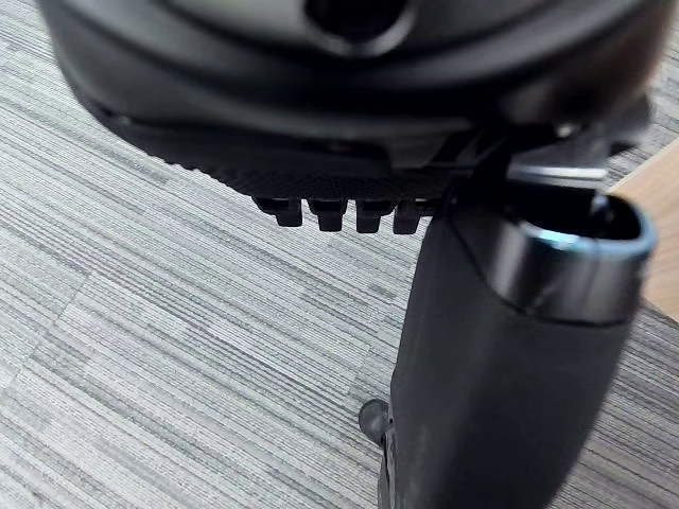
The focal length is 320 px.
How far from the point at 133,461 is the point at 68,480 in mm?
100

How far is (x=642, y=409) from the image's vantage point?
0.50 meters

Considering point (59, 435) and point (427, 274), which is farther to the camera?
point (59, 435)

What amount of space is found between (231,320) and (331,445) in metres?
0.25

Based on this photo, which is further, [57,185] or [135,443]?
[57,185]

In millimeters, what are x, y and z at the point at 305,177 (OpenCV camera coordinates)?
(-9, -18, 61)

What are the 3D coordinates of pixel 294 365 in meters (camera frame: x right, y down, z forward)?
(-0.096, 0.153, 0.513)

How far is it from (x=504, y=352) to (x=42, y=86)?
3.275 ft

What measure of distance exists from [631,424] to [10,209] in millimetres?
1135

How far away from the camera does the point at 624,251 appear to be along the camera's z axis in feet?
0.12

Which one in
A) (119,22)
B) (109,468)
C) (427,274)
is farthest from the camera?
(109,468)

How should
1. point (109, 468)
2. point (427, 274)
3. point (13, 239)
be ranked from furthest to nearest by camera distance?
point (13, 239) → point (109, 468) → point (427, 274)

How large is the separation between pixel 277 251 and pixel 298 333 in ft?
0.49

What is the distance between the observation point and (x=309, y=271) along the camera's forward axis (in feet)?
1.82

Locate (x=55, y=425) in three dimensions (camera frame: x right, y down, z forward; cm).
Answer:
(-46.1, 23.9, 48.0)

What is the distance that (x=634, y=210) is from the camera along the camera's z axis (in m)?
0.04

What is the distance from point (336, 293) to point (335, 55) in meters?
0.51

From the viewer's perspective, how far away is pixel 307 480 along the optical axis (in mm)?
468

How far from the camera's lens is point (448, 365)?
0.05 m

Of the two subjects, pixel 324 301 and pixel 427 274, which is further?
pixel 324 301

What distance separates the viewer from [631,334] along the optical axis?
1.731 ft

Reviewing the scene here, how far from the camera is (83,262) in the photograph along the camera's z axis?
54.9 cm

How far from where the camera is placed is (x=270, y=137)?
47mm
